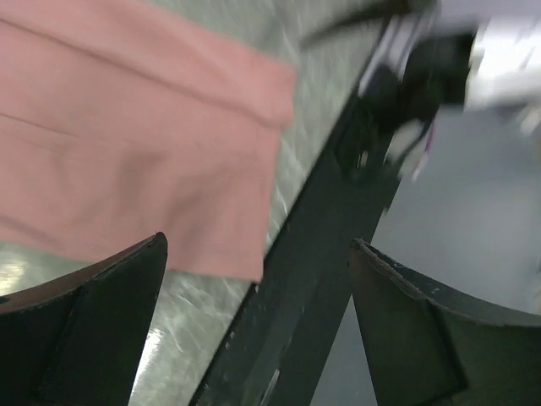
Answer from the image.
What's the depth of point column 186, row 342 in this frame?
Answer: 12.4 in.
What's the depth of point column 131, row 139 in this frame?
Answer: 12.6 in.
What's the depth of point column 262, row 188 in this frame?
Answer: 14.9 in.
What's the depth of point column 116, row 355 in this frame?
Answer: 4.0 in.
What's the depth of point column 59, row 309 in this frame?
Answer: 2.9 in.
